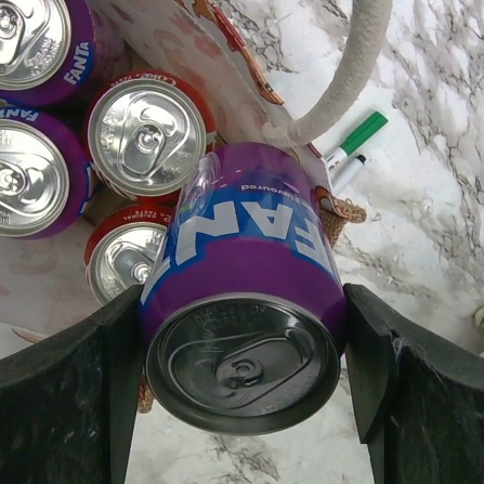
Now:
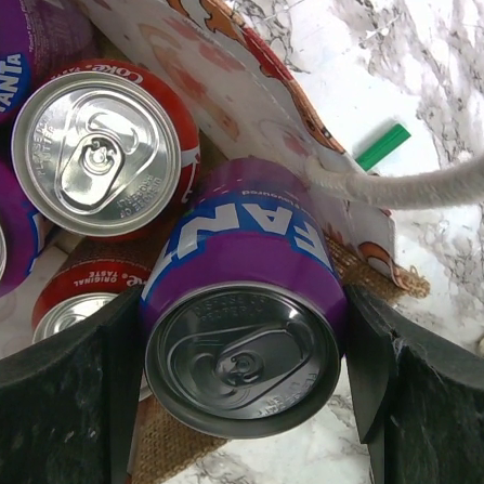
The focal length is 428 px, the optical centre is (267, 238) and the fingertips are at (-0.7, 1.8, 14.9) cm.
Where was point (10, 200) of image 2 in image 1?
[74, 156]
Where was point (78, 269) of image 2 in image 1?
[126, 210]
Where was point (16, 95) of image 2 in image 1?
[84, 72]
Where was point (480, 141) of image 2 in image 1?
[451, 125]
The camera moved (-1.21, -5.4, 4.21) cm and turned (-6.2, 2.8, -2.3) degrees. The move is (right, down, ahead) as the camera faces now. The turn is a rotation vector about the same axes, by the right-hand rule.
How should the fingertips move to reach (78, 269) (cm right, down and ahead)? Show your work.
Same point in image 1: (126, 210)
Lens distortion: small
Corrected for the turn = (126, 210) rotated by (6.2, -2.8, 2.3) degrees = (102, 156)
Parallax in y = 156 - 269 = -113 px
Pixels from centre = 156 - 238 = -82 px
Depth = (focal length × move down - pixels from centre × move ahead) / parallax = (428 × (-5.4) - (-82) × 4.21) / (-113) = (-2311.2 - (-345.22)) / (-113) = -1965.98 / (-113) = 17.4 cm
Right of the camera = (x - centre x) × depth / focal length = (78 - 267) × 17.4 / 428 = -7.7 cm
Down from the camera = (y - centre y) × depth / focal length = (269 - 238) × 17.4 / 428 = 1.3 cm
Offset = (right, down, depth) - fingertips = (-7.7, 1.3, 17.4) - (-0.7, 1.8, 14.9) = (-7.0, -0.5, 2.5) cm
Between the fingers? no
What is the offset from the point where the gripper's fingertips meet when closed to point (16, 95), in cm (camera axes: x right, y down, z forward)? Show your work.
Same point in image 1: (84, 72)
Lens distortion: small
Corrected for the turn = (84, 72) rotated by (6.2, -2.8, 2.3) degrees = (57, 3)
Parallax in y = 3 - 95 = -92 px
Pixels from centre = 3 - 238 = -235 px
Depth = (focal length × move down - pixels from centre × move ahead) / parallax = (428 × (-5.4) - (-235) × 4.21) / (-92) = (-2311.2 - (-989.35)) / (-92) = -1321.85 / (-92) = 14.4 cm
Right of the camera = (x - centre x) × depth / focal length = (16 - 267) × 14.4 / 428 = -8.4 cm
Down from the camera = (y - centre y) × depth / focal length = (95 - 238) × 14.4 / 428 = -4.8 cm
Offset = (right, down, depth) - fingertips = (-8.4, -4.8, 14.4) - (-0.7, 1.8, 14.9) = (-7.7, -6.6, -0.5) cm
Between the fingers? no
